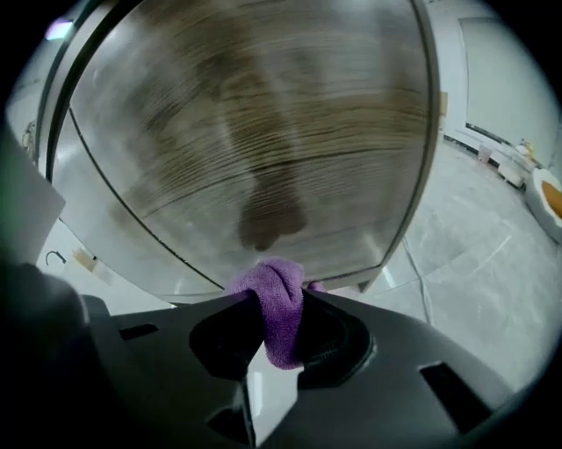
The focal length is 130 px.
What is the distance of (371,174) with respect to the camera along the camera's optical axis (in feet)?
0.372

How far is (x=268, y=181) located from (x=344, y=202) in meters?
0.084

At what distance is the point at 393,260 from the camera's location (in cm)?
43.3

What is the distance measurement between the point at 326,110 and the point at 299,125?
2.4 centimetres

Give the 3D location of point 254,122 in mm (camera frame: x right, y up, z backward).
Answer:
(-20, 73, -81)

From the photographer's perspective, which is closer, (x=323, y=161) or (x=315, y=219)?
(x=323, y=161)

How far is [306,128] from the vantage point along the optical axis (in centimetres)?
8.6

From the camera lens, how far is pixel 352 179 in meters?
0.117

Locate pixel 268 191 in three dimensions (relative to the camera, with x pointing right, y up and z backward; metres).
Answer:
(-0.013, 0.030, -0.123)

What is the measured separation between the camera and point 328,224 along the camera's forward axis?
158 millimetres

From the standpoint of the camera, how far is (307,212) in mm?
144

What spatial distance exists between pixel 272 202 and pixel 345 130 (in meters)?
0.091

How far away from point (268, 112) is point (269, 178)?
5.3cm

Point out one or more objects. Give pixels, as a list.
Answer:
- wood-grain cabinet door [262, 131]
- bunched purple cloth [274, 315]

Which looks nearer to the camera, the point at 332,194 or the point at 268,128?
the point at 268,128

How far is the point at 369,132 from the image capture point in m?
0.085

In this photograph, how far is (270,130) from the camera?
0.086 metres
